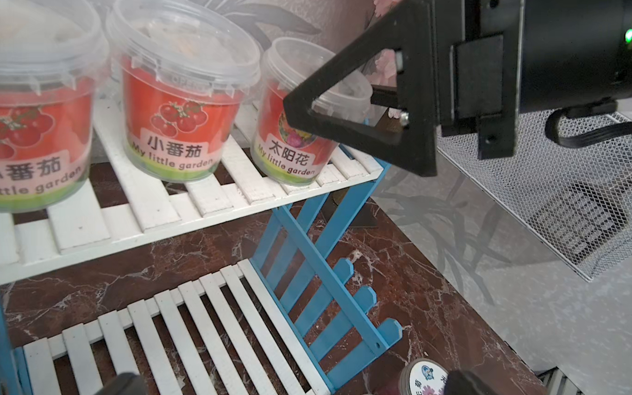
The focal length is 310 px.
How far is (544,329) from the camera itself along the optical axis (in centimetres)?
64.9

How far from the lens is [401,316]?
560mm

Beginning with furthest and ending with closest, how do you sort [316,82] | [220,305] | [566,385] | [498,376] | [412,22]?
[566,385] > [498,376] > [220,305] > [316,82] > [412,22]

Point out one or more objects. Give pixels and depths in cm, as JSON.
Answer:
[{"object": "sunflower label", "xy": [285, 158], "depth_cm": 20.0}]

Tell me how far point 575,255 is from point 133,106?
624 millimetres

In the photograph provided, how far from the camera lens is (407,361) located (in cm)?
49.9

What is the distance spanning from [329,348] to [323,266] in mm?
106

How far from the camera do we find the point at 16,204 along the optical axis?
115mm

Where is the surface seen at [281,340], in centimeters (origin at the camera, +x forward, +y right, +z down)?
(41.7, -4.9, 18.3)

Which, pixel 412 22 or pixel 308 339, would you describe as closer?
pixel 412 22

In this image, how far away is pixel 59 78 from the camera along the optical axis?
9.3 centimetres

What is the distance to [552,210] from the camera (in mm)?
538

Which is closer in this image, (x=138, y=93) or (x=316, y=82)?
(x=138, y=93)

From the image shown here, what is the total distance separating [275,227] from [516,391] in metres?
0.509

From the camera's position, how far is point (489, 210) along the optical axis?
686 mm

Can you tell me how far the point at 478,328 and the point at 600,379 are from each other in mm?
224

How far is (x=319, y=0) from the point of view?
64.0 cm

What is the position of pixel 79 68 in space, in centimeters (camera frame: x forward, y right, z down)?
(10.0, -7.9, -4.0)
